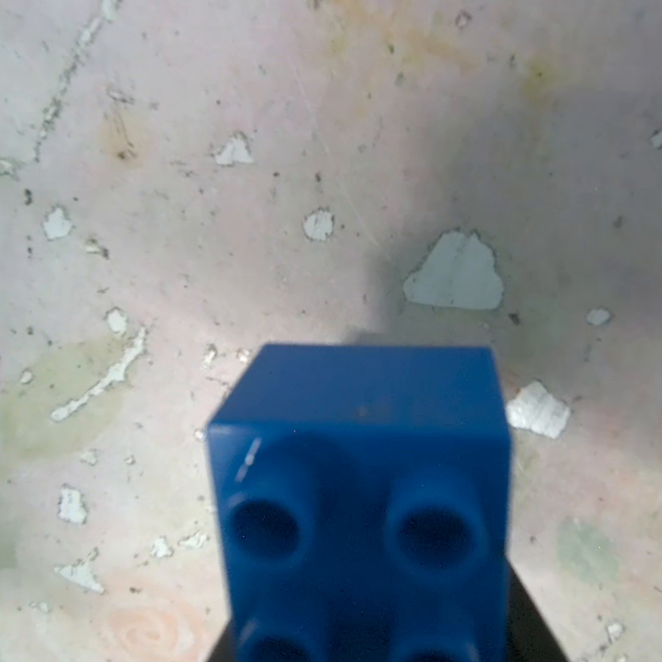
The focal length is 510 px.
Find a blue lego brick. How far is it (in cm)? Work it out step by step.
Pixel: (372, 570)
Edges: (219, 524), (506, 529)
Size in pixels = √((506 − 219)² + (529 − 524)²) = 287 px
True size ≈ 3.2 cm
Distance = focal length × true size / size in pixels = 510 × 3.2 / 287 = 5.7 cm
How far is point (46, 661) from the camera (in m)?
0.168
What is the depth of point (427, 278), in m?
0.114
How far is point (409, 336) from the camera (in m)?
0.119
